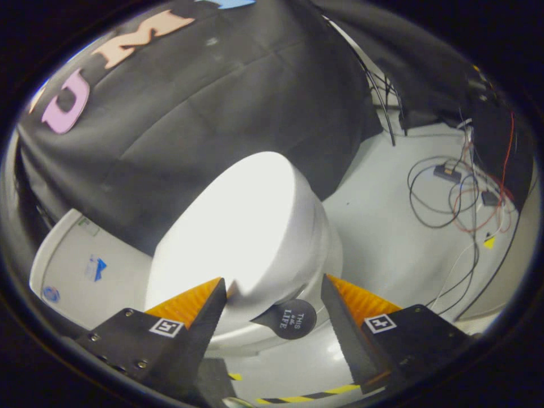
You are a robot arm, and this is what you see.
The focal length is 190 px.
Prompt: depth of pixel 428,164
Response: That's 55.7 centimeters.

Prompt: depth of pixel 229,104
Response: That's 51.6 centimeters.

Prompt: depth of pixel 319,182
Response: That's 78.7 centimeters.

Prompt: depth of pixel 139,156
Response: That's 51.2 centimeters.

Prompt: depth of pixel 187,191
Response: That's 65.0 centimeters.

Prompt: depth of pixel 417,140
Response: That's 68.2 centimeters.

